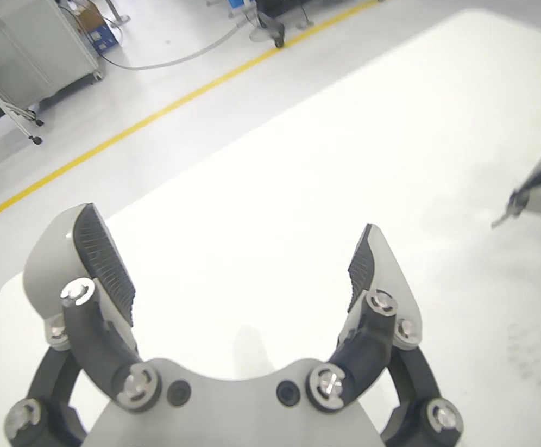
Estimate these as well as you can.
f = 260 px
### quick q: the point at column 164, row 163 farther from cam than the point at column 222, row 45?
No.

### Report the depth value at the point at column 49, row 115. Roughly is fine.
2.2 m.

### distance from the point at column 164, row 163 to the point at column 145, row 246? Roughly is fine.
1.3 m.

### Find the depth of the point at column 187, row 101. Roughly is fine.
1.8 m.

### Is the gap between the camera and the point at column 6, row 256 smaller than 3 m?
Yes.

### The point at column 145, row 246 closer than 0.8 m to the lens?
Yes.

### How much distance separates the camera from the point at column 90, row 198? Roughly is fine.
1.5 m.

